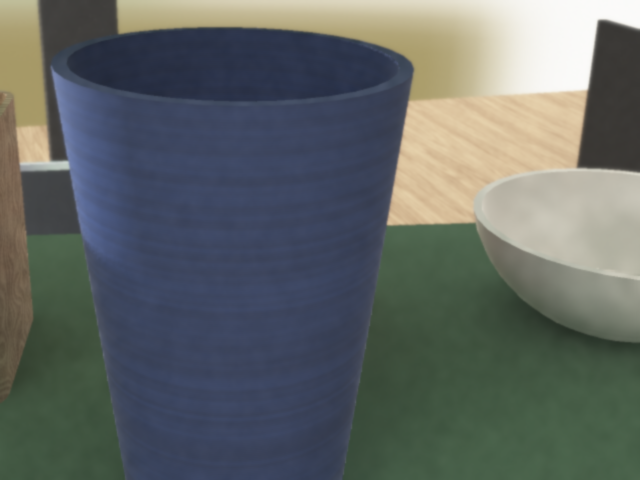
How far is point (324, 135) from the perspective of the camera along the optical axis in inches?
6.96

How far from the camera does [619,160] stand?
4038 millimetres

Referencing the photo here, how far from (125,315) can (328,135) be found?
5.7cm

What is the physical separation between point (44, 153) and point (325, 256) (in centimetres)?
484.8

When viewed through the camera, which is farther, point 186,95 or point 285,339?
point 186,95

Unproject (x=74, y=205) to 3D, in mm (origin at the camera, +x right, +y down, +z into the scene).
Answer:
(-297, -42, 1185)

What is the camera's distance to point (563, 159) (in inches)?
197.48

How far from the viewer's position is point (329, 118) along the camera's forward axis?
0.176 metres

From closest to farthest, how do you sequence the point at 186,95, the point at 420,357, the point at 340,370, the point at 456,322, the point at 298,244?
the point at 298,244 < the point at 340,370 < the point at 186,95 < the point at 420,357 < the point at 456,322

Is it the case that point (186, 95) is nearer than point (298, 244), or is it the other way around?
point (298, 244)

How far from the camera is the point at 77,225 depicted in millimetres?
1191

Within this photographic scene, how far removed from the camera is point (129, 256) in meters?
0.189

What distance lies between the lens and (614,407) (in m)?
0.286

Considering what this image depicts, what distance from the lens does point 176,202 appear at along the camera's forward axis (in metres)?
0.178

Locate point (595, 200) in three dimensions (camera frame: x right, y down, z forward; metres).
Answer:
(0.107, -0.015, 0.379)

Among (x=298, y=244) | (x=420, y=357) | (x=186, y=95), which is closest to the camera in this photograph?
(x=298, y=244)

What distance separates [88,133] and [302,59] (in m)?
0.068

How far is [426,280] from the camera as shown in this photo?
14.34 inches

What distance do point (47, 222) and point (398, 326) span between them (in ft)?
3.036

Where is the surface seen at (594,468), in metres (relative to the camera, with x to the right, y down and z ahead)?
(0.072, 0.060, 0.258)

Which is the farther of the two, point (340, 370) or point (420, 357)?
point (420, 357)

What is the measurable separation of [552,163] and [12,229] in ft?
15.882

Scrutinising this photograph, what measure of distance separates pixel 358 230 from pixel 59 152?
2969 millimetres
